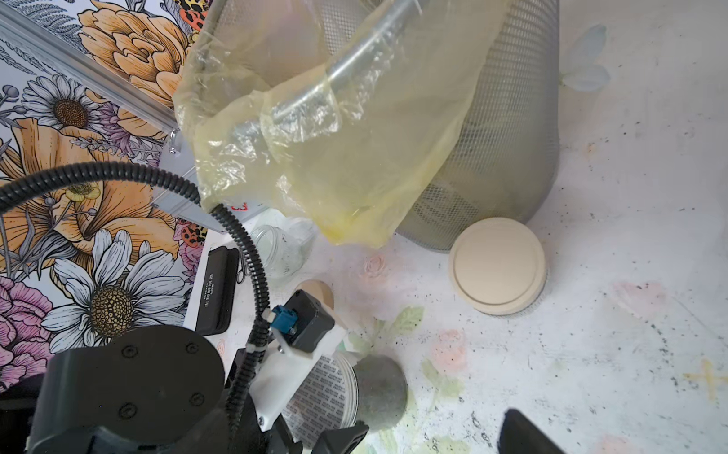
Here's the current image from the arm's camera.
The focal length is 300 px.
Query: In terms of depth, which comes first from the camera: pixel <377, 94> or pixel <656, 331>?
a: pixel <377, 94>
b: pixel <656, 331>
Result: a
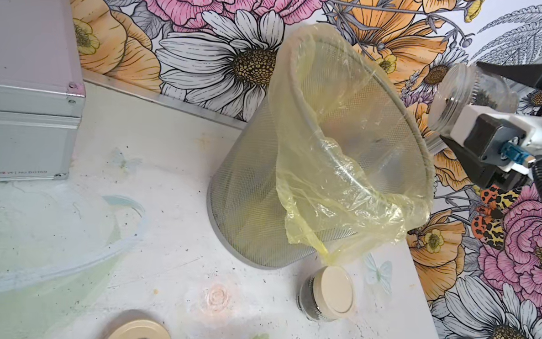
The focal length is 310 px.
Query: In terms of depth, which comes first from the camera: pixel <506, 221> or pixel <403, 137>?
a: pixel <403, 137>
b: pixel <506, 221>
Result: a
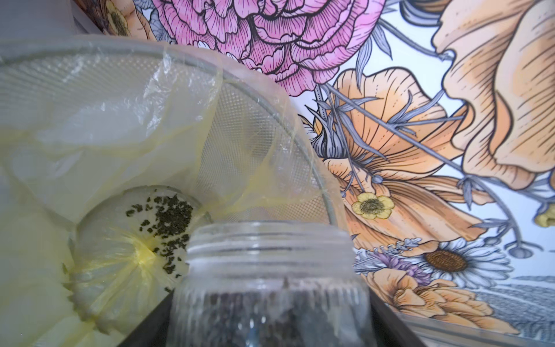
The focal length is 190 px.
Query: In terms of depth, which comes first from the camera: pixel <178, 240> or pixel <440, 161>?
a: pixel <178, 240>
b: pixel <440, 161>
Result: b
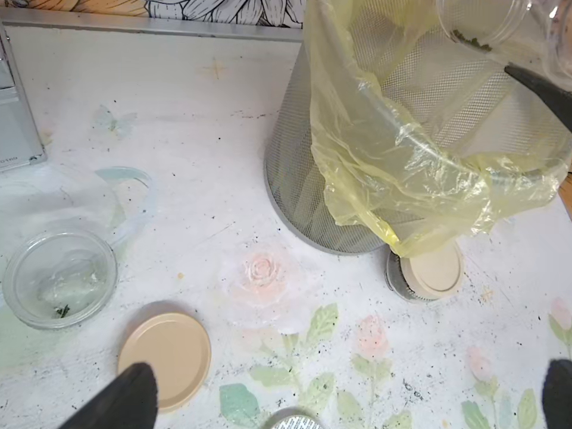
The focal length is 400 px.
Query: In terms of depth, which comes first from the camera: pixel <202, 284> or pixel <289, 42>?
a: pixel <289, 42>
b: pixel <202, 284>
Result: b
